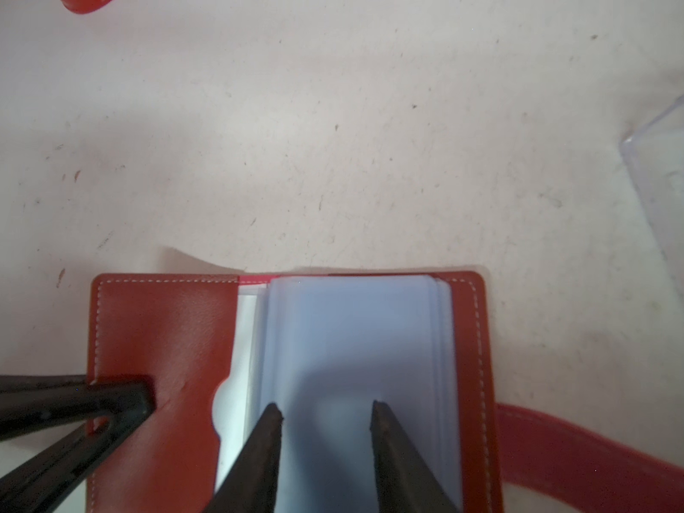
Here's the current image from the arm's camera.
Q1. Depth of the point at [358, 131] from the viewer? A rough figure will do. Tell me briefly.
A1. Roughly 0.13 meters.

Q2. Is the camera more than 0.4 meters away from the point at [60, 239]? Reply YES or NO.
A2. NO

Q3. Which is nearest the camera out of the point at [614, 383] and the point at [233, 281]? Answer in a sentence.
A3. Pretty sure it's the point at [614, 383].

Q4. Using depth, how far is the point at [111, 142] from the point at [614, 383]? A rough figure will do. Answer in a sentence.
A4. I get 0.27 meters.

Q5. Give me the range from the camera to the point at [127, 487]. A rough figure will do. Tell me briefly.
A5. Estimated at 0.11 meters.

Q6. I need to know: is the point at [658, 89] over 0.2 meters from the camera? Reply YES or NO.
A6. NO

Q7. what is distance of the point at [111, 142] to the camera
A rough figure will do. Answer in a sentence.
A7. The camera is 0.17 meters from the point at [111, 142].

